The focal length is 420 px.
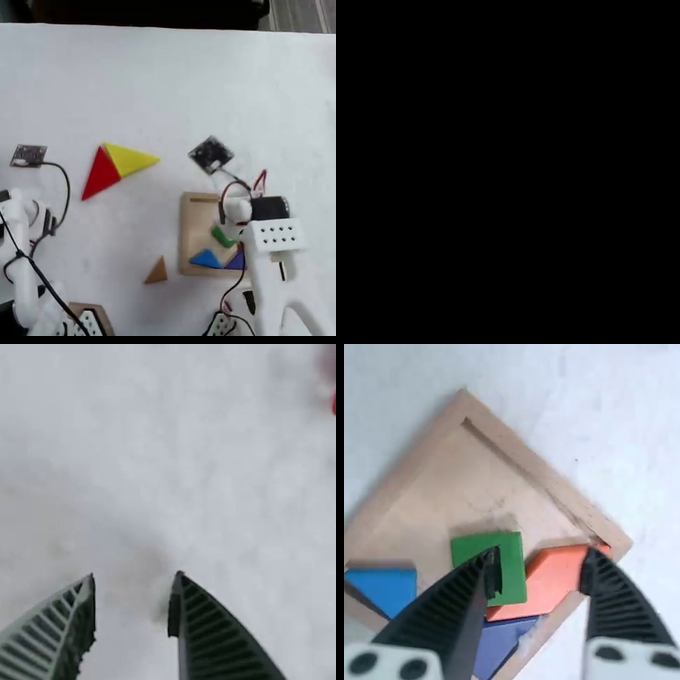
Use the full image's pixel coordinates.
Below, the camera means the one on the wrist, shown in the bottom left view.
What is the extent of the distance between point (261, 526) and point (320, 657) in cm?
4.8

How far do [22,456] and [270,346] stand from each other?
0.069 meters

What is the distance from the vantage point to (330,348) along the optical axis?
0.107 meters

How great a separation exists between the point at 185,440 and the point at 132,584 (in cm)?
4.5

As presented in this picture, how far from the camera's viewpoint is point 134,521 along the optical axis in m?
0.119

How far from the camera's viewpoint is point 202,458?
4.49 inches

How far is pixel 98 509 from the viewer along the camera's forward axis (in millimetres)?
117

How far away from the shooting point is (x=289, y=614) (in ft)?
0.429

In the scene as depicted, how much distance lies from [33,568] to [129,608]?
3.1 centimetres

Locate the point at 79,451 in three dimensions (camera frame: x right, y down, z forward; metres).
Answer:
(-0.024, -0.017, 0.111)

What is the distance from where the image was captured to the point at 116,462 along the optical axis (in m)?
0.113

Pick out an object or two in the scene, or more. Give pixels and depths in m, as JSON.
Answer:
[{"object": "desk", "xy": [9, 433], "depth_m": 0.108}]

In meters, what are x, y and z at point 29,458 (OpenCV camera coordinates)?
(-0.038, -0.015, 0.111)

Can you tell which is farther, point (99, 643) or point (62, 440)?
point (99, 643)

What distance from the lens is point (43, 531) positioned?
0.118m

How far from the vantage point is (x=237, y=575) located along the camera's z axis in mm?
126

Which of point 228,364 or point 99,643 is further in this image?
point 99,643
